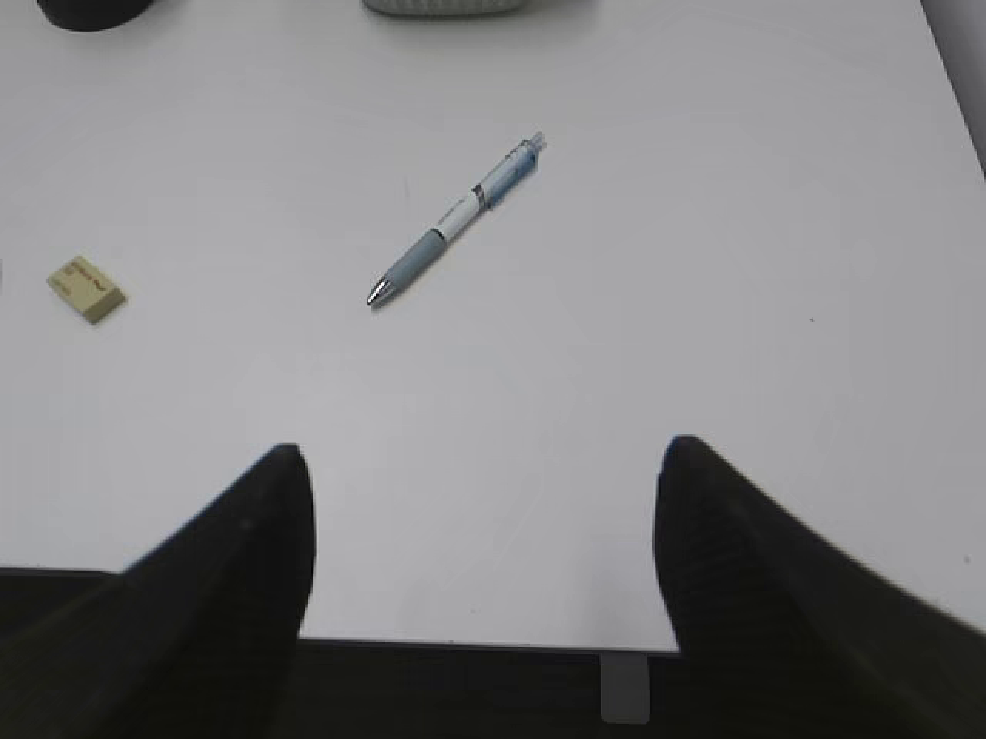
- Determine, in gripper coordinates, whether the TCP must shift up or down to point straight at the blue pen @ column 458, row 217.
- Down
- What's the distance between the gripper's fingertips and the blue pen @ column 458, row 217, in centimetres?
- 29.1cm
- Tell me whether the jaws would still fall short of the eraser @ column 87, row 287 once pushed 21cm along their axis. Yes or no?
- Yes
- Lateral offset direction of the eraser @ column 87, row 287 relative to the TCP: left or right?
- Left
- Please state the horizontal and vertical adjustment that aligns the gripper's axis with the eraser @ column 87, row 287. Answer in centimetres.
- Left by 19.4cm and down by 5.8cm
